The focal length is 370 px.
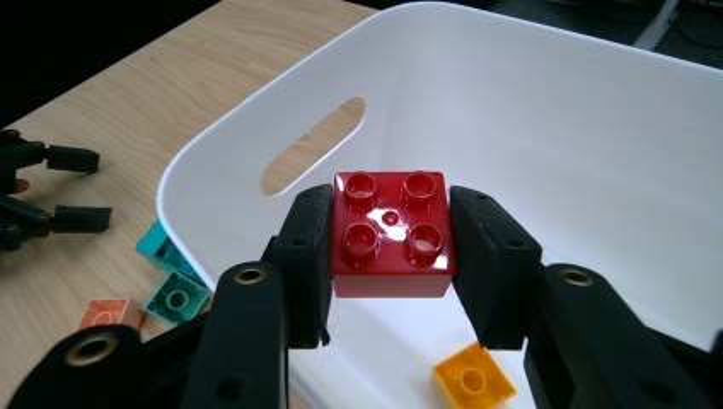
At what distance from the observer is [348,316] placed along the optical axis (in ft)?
0.821

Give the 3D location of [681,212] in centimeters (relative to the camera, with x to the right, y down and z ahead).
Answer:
(15.9, 0.4, 18.2)

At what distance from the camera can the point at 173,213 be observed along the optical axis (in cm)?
13.8

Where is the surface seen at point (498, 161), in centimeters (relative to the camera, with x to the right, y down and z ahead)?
(9.0, -2.8, 24.3)

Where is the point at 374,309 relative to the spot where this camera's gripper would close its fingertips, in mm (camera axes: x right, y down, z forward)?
(0, 65, 139)

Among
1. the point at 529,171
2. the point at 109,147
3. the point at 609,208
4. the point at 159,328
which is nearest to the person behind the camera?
the point at 609,208

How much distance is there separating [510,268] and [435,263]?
0.024 metres

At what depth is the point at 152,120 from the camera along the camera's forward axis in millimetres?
421

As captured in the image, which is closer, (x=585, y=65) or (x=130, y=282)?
(x=585, y=65)

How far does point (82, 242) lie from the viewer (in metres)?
0.326

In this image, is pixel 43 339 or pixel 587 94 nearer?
pixel 587 94

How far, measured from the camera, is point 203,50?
50.0 cm

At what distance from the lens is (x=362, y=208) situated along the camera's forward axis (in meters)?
0.105

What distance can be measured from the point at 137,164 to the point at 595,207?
404mm

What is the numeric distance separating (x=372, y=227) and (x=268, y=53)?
445 mm

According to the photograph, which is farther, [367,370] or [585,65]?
[367,370]

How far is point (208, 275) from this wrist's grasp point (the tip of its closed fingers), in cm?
5.9

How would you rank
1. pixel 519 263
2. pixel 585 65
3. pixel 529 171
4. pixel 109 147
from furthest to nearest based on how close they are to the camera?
pixel 109 147
pixel 529 171
pixel 585 65
pixel 519 263

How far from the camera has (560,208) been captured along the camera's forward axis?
23.4 centimetres

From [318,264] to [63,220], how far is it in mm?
322

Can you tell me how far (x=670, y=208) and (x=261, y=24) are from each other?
51.7cm

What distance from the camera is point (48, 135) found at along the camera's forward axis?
430 millimetres

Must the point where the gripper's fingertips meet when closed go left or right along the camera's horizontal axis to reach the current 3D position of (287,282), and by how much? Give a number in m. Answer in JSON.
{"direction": "left", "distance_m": 0.024}

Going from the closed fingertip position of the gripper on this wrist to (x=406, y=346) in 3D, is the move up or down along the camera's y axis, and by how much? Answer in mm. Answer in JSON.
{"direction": "down", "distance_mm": 84}

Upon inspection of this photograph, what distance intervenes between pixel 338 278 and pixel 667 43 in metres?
1.856

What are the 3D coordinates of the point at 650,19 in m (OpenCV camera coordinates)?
(1.153, -0.735, 1.464)

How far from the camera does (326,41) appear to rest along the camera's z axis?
18.58 inches
